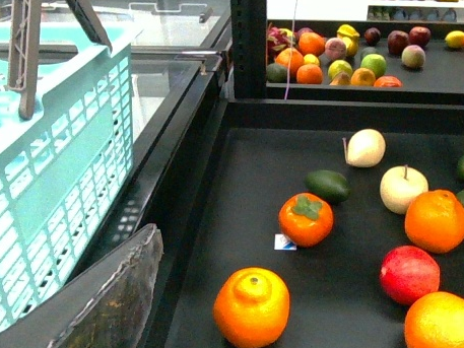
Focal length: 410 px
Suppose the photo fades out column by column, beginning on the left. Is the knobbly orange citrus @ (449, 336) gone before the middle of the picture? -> no
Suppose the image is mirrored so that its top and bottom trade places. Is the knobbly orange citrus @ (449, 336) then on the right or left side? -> right
